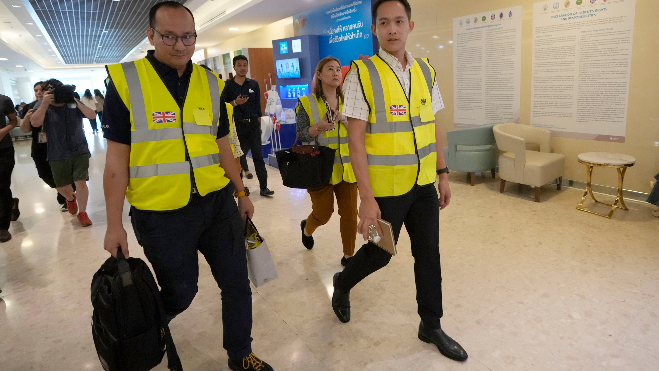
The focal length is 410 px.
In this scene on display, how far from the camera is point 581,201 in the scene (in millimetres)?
4160

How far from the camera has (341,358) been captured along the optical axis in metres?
2.04

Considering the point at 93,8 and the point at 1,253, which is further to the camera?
the point at 93,8

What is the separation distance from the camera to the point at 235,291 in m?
1.78

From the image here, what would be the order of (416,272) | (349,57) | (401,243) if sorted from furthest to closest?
(349,57)
(401,243)
(416,272)

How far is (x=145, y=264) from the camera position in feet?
5.07

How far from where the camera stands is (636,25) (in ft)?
13.5

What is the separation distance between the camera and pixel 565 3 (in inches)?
181

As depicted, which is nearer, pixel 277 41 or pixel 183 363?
pixel 183 363

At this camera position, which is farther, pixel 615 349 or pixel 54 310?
pixel 54 310

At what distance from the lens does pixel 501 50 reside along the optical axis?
5.38 meters

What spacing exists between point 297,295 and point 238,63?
340 centimetres

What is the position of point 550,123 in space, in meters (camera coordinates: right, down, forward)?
(2.72, -0.76, 5.02)

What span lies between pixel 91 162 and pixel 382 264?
884 cm

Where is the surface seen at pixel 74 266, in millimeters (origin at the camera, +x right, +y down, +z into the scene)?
(-2150, 677, 3430)

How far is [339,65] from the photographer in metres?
2.87

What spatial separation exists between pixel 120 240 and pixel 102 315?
276mm

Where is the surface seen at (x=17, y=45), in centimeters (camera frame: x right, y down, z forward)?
(-1271, -570, 1662)

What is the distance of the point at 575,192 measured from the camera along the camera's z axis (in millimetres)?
4793

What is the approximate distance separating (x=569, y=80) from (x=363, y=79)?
4.02m

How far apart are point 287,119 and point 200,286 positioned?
6.14m

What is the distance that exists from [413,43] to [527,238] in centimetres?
421

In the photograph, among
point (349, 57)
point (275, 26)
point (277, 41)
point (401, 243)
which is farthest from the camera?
point (275, 26)
